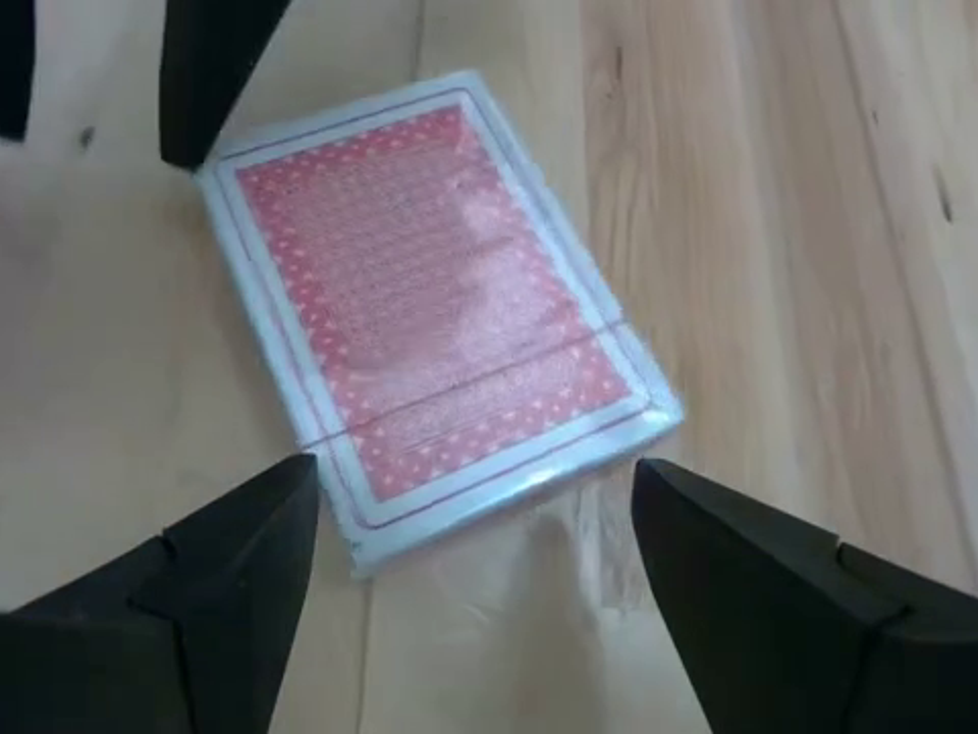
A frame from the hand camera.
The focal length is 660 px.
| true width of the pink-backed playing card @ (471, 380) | 67 millimeters |
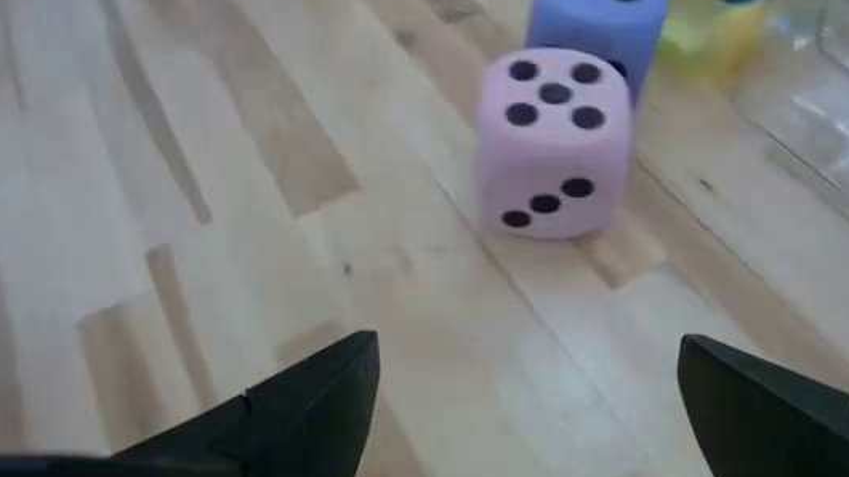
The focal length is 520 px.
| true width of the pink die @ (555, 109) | 76 millimeters |
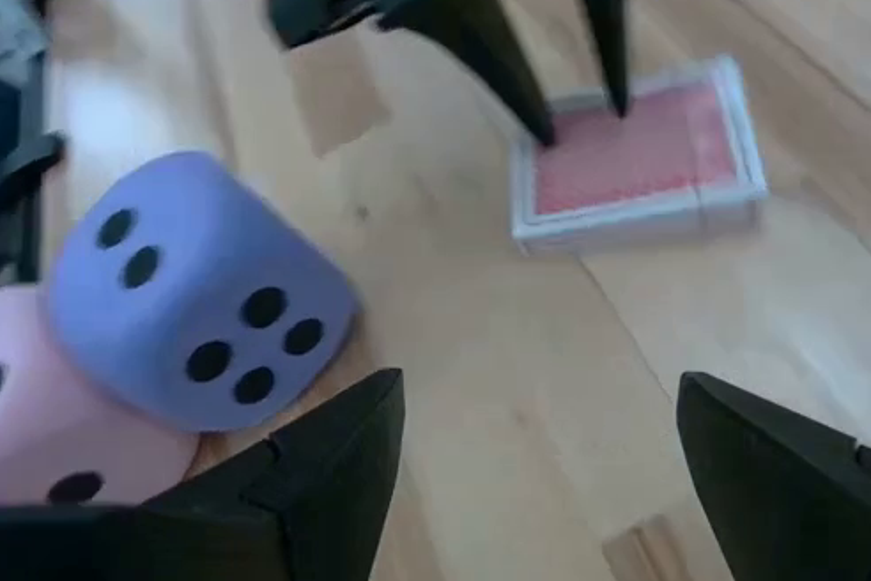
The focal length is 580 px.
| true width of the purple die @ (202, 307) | 101 millimeters |
